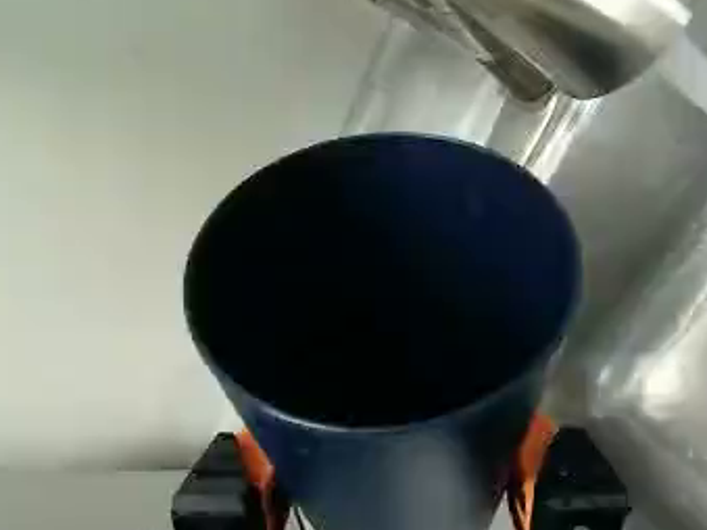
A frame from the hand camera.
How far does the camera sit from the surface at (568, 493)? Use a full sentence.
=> The surface at (568, 493) lies at roughly 11.9 centimetres from the camera.
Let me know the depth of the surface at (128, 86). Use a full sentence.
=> The camera is separated from the surface at (128, 86) by 39.3 centimetres.
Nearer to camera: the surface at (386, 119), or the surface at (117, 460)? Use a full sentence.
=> The nearer to the camera, of the surface at (386, 119) and the surface at (117, 460), is the surface at (386, 119).
